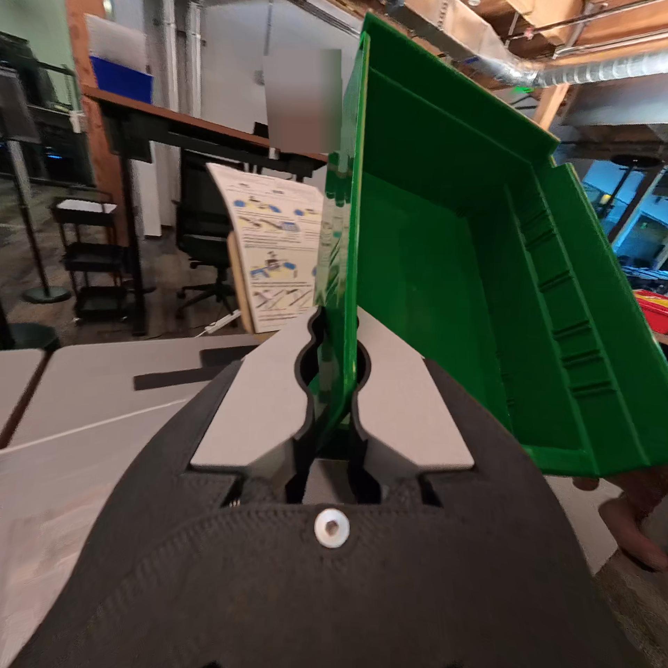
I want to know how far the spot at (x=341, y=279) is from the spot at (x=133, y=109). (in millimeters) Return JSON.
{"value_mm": 1679}
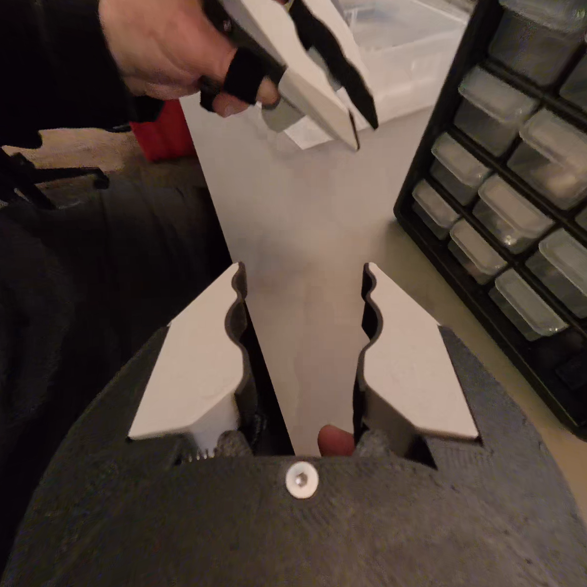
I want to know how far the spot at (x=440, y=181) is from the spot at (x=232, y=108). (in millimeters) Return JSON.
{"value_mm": 196}
